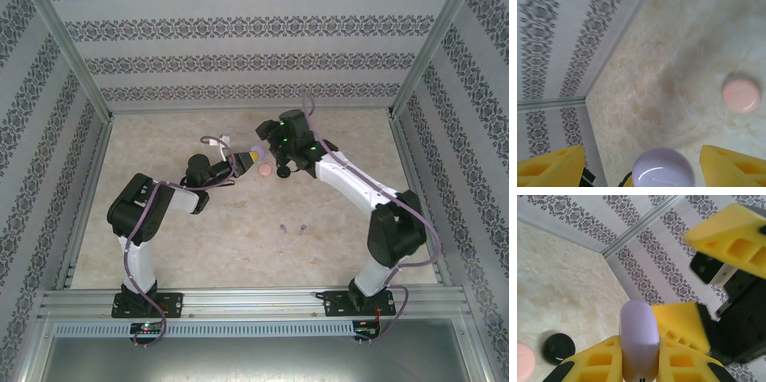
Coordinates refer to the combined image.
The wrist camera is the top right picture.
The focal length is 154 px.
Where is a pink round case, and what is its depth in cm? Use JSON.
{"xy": [741, 94], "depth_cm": 20.9}
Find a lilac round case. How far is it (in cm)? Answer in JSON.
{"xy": [663, 169], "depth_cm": 11.1}
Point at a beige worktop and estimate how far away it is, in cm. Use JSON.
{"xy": [672, 70], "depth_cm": 32.1}
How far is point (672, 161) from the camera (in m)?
0.113
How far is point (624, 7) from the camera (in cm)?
40.7
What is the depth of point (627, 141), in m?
0.474
